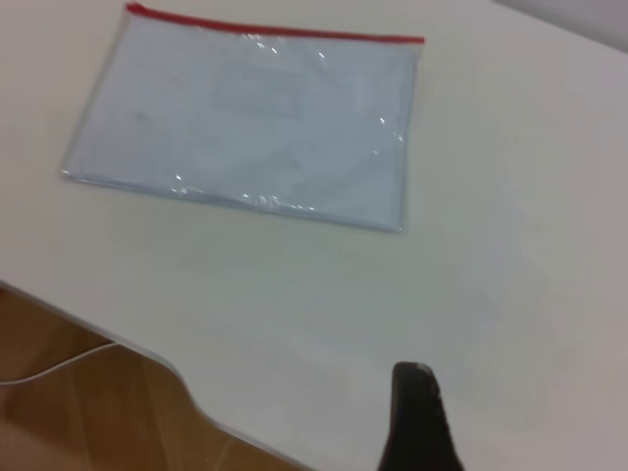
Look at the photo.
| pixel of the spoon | spoon not visible |
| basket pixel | not visible |
